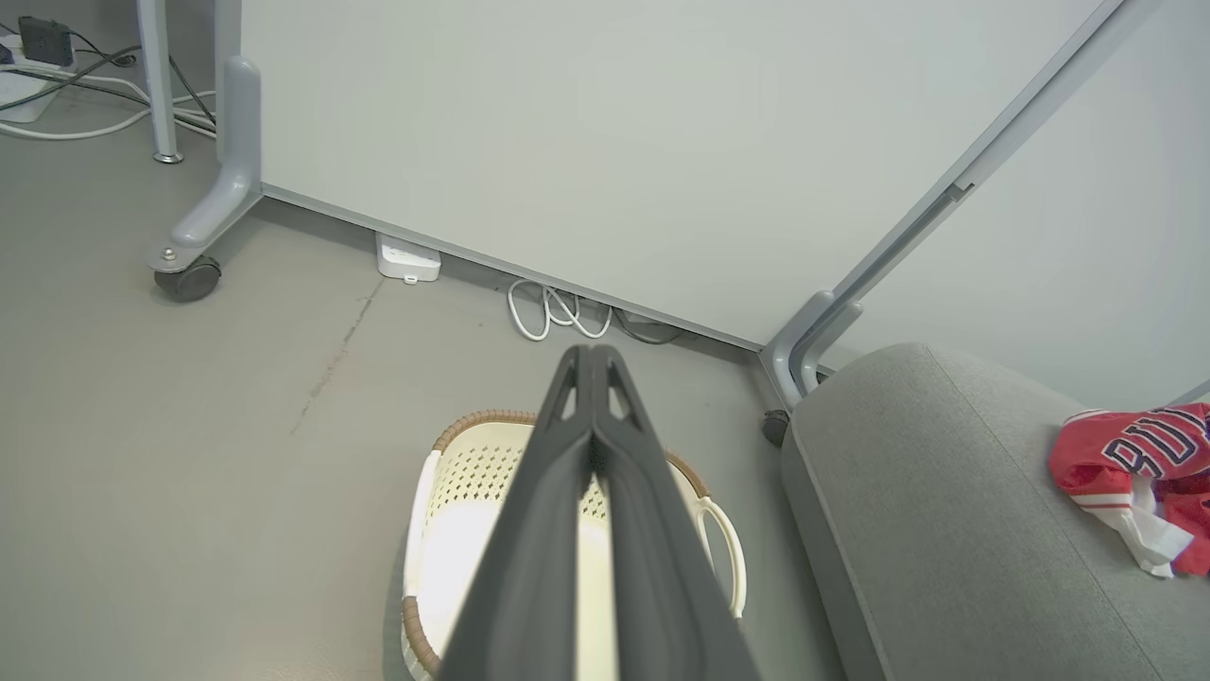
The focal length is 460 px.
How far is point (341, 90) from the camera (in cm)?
57.2
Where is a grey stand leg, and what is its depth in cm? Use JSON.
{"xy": [174, 258], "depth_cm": 51.5}
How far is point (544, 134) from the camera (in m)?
0.624
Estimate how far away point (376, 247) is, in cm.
76.3
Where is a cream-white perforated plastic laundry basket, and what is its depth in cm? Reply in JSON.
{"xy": [480, 443], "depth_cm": 46.0}
